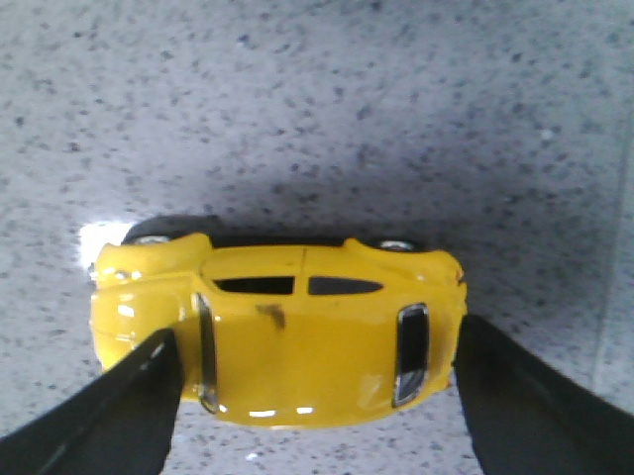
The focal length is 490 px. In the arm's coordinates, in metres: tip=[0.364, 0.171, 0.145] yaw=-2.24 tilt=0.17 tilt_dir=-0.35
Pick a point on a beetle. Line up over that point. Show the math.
Beetle: at (286, 328)
Going straight down, the gripper lands at: (326, 359)
Error right in the image ~ -0.008 m
Error up in the image ~ 0.010 m
Image right, in the arm's axes = (cos(yaw), sin(yaw)) = (cos(-2.24), sin(-2.24)) = (-0.620, -0.784)
Image up, in the arm's axes = (-sin(yaw), cos(yaw)) = (0.784, -0.620)
Move = error right * image right + error up * image up = -0.008 * (-0.620, -0.784) + 0.010 * (0.784, -0.620) = (0.013, 0.000) m
Goal = tip + move = (0.364, 0.171) + (0.013, 0.000) = (0.377, 0.171) m
Distance to move = sqrt(0.013**2 + 0.000**2) = 0.013 m
Lined up before the move (within 0.02 m)? 0.013 < 0.02, so yes
